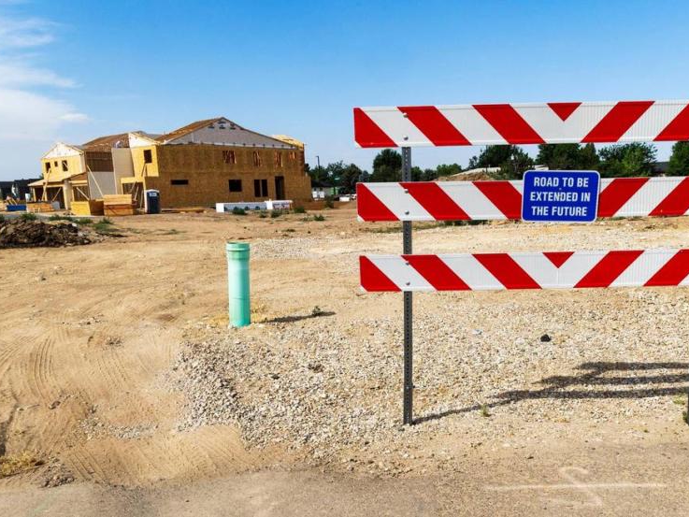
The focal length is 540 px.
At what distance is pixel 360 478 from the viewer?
3.45m

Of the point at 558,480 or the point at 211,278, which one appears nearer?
the point at 558,480

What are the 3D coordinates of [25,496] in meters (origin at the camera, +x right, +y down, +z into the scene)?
(-2.00, 1.49, 3.45)

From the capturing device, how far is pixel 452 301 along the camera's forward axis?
799 centimetres

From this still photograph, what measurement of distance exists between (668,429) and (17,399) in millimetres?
5560

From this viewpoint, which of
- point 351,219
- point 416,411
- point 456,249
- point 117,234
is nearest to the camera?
point 416,411

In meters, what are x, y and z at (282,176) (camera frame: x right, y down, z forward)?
(-5.85, -7.84, 51.53)

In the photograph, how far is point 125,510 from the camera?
326 centimetres

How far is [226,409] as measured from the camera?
15.1 ft

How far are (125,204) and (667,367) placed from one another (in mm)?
38085

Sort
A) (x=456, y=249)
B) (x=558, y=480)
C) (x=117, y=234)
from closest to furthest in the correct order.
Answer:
1. (x=558, y=480)
2. (x=456, y=249)
3. (x=117, y=234)

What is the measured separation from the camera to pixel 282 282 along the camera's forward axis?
10487 mm

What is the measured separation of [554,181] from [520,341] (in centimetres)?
268

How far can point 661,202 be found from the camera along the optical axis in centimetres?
376

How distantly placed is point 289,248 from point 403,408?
12684mm

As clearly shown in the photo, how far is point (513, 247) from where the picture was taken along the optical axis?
46.5 ft

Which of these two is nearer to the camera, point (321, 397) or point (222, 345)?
point (321, 397)

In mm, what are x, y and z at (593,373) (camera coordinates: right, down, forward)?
(2344, 1084, 4989)

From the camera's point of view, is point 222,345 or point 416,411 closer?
point 416,411

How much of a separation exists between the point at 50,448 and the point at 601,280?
14.3ft

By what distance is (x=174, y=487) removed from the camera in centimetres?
354

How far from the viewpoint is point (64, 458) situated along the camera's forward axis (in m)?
4.02

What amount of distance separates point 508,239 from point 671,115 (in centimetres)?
1225
